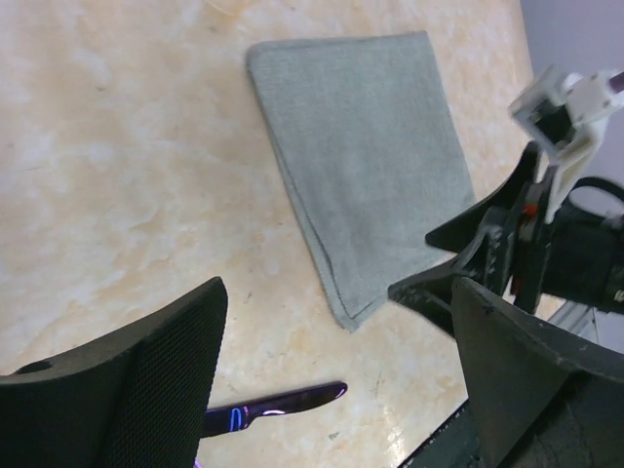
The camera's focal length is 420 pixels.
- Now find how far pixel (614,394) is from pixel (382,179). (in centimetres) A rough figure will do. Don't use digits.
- Thirty-eight centimetres
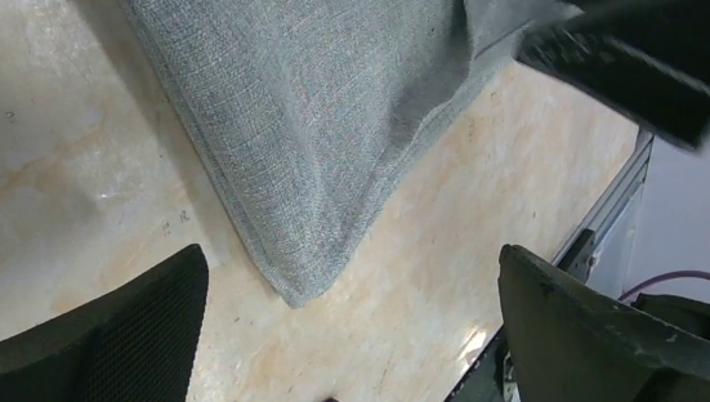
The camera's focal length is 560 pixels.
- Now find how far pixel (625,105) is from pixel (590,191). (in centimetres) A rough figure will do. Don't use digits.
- Thirty-seven centimetres
